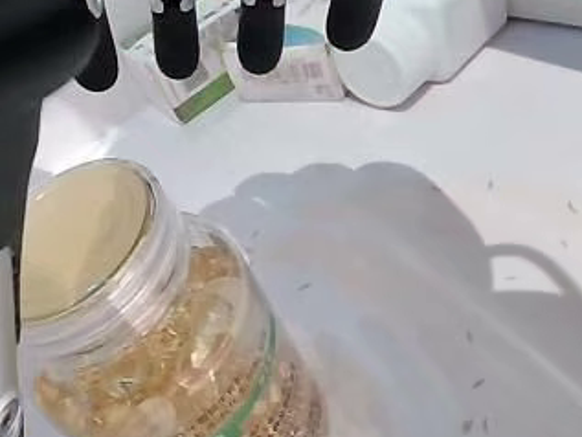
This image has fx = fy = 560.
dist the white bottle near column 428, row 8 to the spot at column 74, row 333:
19.9 cm
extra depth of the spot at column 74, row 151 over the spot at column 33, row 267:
16.9 cm
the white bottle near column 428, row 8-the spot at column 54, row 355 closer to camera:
The spot at column 54, row 355
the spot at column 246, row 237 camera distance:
22.9 cm
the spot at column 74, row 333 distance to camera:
10.3 cm
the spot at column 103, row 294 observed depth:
10.3 cm
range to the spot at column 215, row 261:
12.2 cm
